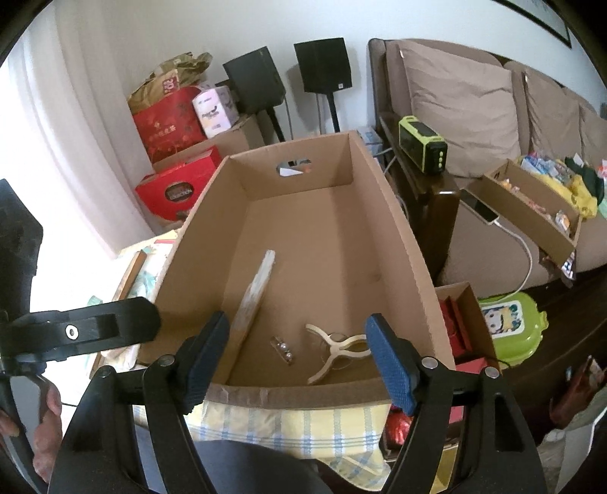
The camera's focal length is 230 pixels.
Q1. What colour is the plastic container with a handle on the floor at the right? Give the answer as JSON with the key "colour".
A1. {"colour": "green"}

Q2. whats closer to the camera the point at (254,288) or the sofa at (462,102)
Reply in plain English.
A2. The closer one is the point at (254,288).

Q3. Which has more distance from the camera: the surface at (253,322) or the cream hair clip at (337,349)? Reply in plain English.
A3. The surface at (253,322) lies farther out.

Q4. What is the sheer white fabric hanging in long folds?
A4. A curtain

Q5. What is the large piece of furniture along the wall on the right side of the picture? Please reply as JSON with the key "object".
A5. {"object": "sofa"}

